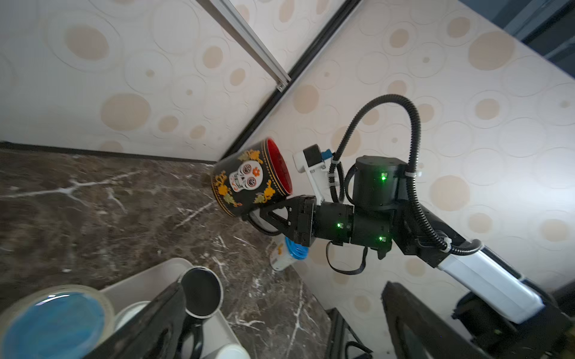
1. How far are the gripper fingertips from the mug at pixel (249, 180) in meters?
0.229 m
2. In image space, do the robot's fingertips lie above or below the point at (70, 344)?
above
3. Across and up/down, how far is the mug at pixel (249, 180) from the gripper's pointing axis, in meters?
left: 0.052 m, down: 0.053 m
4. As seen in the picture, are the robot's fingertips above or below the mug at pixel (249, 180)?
below
